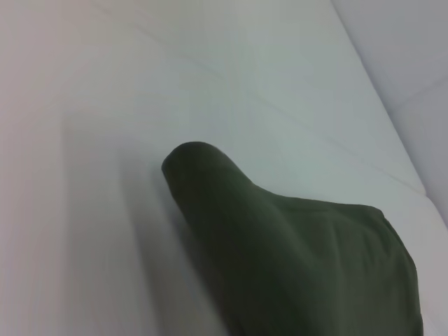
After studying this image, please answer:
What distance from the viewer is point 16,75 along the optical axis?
8.56 inches

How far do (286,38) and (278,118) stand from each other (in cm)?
21.4

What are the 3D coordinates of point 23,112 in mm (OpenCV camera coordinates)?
(-95, -28, 208)

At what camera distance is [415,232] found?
600 millimetres

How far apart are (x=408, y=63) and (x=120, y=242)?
32.61 inches

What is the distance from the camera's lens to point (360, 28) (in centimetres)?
95.8

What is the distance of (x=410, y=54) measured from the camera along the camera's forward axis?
871 mm

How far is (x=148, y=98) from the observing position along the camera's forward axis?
290 mm

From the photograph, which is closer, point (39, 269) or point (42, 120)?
point (39, 269)

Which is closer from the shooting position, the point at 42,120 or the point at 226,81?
the point at 42,120

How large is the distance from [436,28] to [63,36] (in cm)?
80.7

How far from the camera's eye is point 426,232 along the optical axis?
64.1 cm

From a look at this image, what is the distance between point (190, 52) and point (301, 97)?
20.3 centimetres

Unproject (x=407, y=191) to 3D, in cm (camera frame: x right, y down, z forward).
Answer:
(30.0, 3.3, 68.5)

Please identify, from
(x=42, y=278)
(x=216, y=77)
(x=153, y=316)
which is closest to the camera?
(x=42, y=278)

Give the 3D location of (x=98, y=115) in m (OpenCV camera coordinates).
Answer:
(-0.069, -0.031, 0.245)

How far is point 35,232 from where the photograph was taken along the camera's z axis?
0.588 ft

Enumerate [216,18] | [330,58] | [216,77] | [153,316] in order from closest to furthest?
[153,316]
[216,77]
[216,18]
[330,58]

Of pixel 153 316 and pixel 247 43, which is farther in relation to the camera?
pixel 247 43

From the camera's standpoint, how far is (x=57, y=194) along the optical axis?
19.7cm

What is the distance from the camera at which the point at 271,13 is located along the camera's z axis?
0.616 meters

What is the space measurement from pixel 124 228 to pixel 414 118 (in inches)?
30.36

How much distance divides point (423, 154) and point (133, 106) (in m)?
0.702
